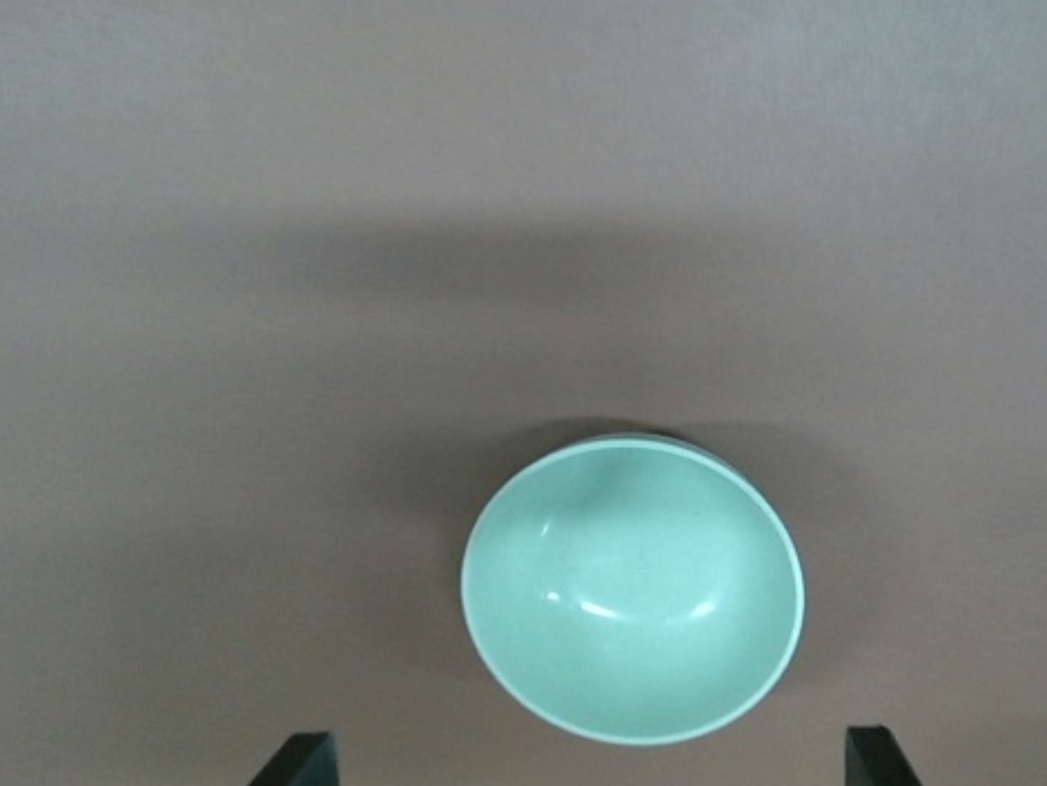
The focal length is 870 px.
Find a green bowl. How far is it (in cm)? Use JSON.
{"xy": [633, 580], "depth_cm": 38.9}
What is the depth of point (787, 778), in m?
0.422
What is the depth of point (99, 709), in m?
0.439
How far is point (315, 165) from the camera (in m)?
0.346
